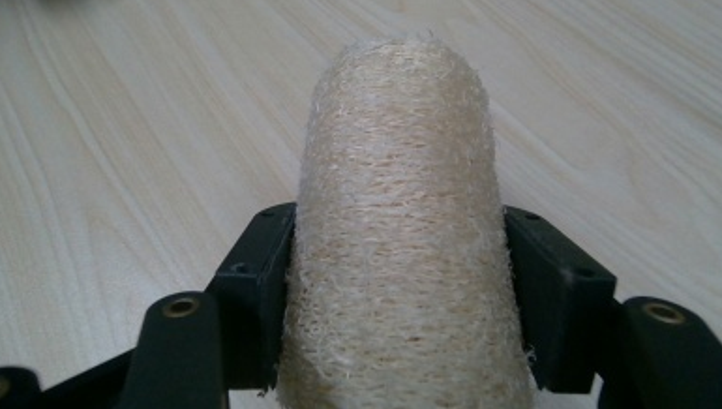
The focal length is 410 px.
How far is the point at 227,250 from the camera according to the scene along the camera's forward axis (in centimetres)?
14.8

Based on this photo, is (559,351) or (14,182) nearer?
(559,351)

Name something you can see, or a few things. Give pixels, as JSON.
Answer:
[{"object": "loofah sponge", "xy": [398, 231]}]

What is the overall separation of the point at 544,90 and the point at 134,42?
195mm

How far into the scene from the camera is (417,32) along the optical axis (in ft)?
0.634

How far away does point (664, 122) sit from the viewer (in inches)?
6.56

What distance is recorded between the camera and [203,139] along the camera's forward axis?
170 mm

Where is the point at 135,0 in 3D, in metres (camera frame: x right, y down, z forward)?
(-0.120, -0.108, 0.213)

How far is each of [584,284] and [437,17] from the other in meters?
0.170

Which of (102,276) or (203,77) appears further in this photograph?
(203,77)

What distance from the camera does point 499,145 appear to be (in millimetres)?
164

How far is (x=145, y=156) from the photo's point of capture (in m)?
0.168

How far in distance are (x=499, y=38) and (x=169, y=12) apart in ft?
0.545

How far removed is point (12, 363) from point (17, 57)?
15.1 centimetres

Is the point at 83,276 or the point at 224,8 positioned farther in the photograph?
the point at 224,8

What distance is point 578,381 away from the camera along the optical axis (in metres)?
0.069

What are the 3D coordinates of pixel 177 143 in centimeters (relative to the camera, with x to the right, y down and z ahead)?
(-7.8, -2.6, 17.0)

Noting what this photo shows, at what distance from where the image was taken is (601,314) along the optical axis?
0.066m
